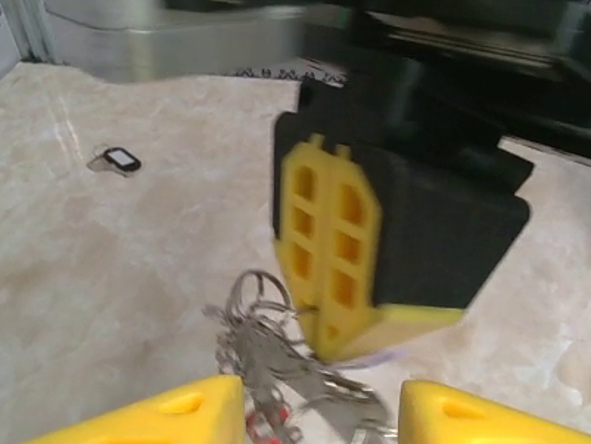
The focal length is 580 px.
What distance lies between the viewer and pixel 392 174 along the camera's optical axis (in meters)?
0.13

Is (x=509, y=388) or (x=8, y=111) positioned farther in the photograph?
(x=8, y=111)

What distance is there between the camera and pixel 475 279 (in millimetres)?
155

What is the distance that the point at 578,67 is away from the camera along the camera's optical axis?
10.4 cm

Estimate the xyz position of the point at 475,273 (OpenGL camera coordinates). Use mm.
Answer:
(48, -14, -153)

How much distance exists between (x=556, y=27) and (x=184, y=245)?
1.336 ft

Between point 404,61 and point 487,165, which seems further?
point 487,165

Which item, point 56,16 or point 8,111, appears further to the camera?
point 8,111

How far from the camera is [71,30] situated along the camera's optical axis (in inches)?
4.01

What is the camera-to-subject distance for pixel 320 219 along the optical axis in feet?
0.50

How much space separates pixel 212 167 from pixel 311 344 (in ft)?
1.34

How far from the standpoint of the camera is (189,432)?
7.3 cm

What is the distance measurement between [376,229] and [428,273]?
0.064 ft

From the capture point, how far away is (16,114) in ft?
2.14

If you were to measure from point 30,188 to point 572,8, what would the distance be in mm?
540

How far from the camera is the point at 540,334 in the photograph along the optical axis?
0.39 meters

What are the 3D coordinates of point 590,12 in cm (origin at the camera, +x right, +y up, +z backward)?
(5.2, 3.7, -9.9)

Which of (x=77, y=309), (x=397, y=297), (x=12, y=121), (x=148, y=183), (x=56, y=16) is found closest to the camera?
(x=56, y=16)

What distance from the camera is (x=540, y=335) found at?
39.1 centimetres

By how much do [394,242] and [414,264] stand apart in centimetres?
1.0

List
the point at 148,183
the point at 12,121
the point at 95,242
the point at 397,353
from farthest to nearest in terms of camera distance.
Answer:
the point at 12,121 > the point at 148,183 > the point at 95,242 > the point at 397,353

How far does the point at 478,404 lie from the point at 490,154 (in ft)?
0.27

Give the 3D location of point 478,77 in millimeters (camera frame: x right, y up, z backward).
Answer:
(42, 33, -131)
